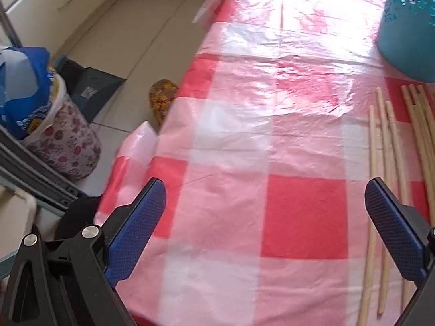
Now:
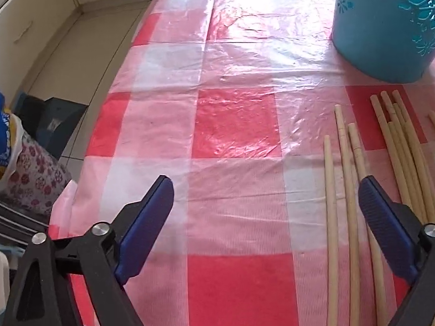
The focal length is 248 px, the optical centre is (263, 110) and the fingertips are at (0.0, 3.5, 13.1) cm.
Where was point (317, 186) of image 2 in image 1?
[364, 138]
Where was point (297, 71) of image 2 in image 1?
[350, 61]
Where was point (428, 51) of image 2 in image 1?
out of view
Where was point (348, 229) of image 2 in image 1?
[384, 171]
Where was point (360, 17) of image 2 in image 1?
[400, 27]
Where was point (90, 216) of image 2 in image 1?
[184, 141]
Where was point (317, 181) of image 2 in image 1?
[364, 135]
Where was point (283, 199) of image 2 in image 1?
[341, 143]
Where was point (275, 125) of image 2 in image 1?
[335, 94]
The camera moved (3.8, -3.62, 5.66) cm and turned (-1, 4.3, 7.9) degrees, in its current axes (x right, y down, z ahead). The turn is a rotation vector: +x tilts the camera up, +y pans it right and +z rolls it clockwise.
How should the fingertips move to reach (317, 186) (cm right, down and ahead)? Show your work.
Match in image 1: (364, 138)
Lens distortion: small
With the camera's turn undone = (364, 138) rotated by (1, -4.3, -7.9) degrees = (345, 120)
Disparity in y = 120 − 186 = -66 px
Pixels from centre = 120 − 110 = 10 px
Depth = (focal length × move down − pixels from centre × move ahead) ÷ disparity = (248 × (-3.62) − 10 × 5.66) ÷ (-66) = (-897.76 − 56.6) ÷ (-66) = -954.36 ÷ (-66) = 14.5 cm
Right of the camera ≈ 3.3 cm
Down from the camera ≈ 4.7 cm
Offset = (right, down, depth) − fingertips = (3.3, 4.7, 14.5) − (0.0, 3.5, 13.1) = (3.3, 1.2, 1.4) cm
If I closed now, would that point be between the fingertips? maybe
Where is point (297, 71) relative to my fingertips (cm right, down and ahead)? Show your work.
Match in image 1: (350, 61)
Lens distortion: too large to triangulate
Estimated depth ≈ 19.5 cm
Right of the camera = (x − centre x) × depth ÷ focal length = (297 − 263) × 19.5 ÷ 248 = 2.7 cm
Down from the camera = (y − centre y) × depth ÷ focal length = (71 − 110) × 19.5 ÷ 248 = -3.1 cm
Offset = (right, down, depth) − fingertips = (2.7, -3.1, 19.5) − (0.0, 3.5, 13.1) = (2.7, -6.6, 6.4) cm
If I closed now, would that point be between the fingertips? no
